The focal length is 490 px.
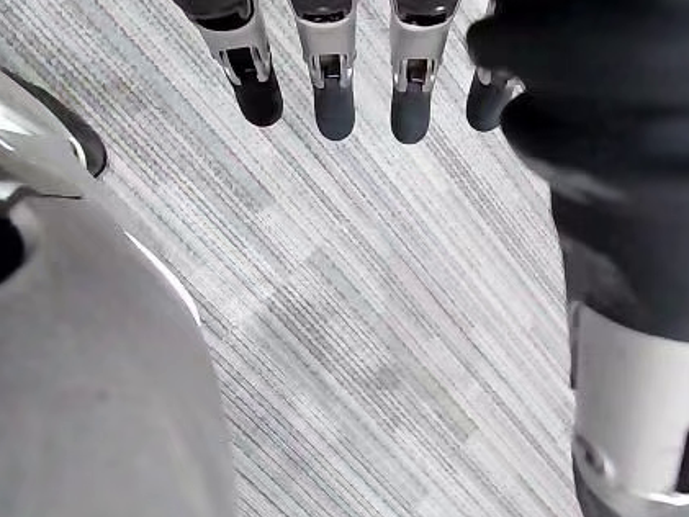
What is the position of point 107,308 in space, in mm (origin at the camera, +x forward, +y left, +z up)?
(177, 80, -17)

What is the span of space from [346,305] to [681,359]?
555 mm

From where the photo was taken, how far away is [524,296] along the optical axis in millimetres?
691

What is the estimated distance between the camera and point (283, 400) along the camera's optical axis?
60.1cm

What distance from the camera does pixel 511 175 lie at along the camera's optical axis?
671mm

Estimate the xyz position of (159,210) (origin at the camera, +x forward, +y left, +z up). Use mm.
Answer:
(549, 195, 52)

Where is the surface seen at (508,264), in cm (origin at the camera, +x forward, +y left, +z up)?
(67.8, -23.1, -0.8)

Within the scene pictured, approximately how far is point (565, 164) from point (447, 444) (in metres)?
0.671

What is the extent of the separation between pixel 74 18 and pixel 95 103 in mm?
83

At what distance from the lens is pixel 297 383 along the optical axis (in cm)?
60.4

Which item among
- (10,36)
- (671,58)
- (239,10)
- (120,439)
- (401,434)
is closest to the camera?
(671,58)

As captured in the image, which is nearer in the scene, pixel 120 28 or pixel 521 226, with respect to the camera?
pixel 120 28

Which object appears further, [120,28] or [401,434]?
[401,434]

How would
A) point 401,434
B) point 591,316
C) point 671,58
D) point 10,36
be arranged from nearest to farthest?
1. point 671,58
2. point 591,316
3. point 10,36
4. point 401,434

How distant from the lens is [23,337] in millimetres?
142

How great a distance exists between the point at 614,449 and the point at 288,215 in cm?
53.0

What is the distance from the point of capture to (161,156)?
21.47 inches

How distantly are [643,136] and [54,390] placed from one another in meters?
0.142

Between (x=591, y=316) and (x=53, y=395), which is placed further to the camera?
(x=53, y=395)

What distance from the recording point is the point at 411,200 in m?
0.632

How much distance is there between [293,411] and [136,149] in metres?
0.342

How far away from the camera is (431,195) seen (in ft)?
2.097

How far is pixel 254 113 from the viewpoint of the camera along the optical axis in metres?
0.169
